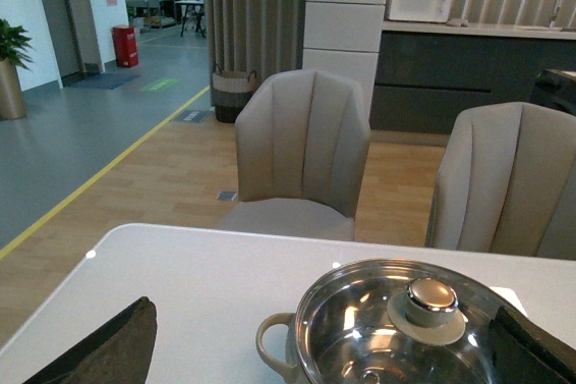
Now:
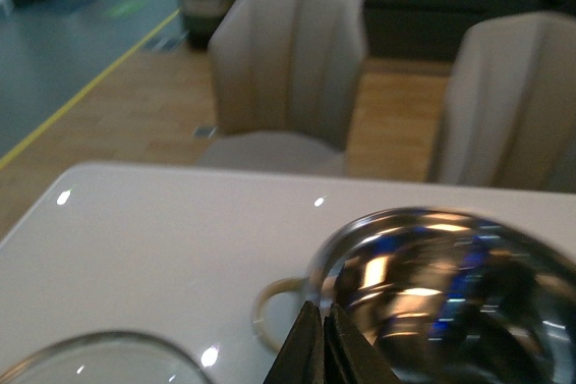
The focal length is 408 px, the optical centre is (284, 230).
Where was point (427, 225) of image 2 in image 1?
[391, 275]
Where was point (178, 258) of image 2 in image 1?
[199, 302]
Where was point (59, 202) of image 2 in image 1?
[103, 253]
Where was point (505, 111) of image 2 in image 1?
[493, 185]
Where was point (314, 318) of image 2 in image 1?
on the gripper
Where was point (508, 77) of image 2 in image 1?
[494, 156]
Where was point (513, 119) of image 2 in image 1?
[501, 192]
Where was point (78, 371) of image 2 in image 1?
out of view
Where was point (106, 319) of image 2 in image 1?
hidden
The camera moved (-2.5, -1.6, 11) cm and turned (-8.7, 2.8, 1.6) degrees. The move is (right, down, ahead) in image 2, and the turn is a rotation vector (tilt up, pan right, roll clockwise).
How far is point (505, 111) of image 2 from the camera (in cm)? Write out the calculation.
In image 1: (493, 185)
Lens distortion: small
With the camera's turn undone = (493, 185) rotated by (8.7, -2.8, -1.6) degrees = (472, 117)
Disparity in x = 472 - 505 = -33 px
Pixels from centre = 472 - 284 = 188 px
Depth = (focal length * move right - pixels from centre * move ahead) / disparity = (408 * (-2.5) - 188 * 11) / (-33) = (-1020 - 2068) / (-33) = -3088 / (-33) = 93.6 cm
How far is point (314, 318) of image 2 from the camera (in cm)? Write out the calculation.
In image 1: it moves with the camera, so can't triangulate
Estimated depth: about 9.2 cm
